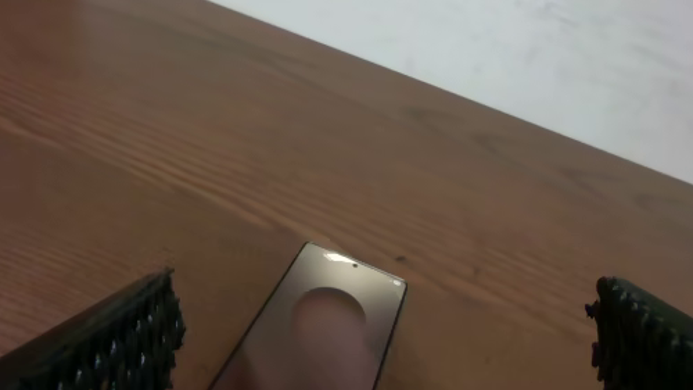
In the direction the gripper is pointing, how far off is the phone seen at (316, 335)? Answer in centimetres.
Roughly 11.7cm.

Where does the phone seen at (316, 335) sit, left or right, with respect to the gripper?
Should be left.

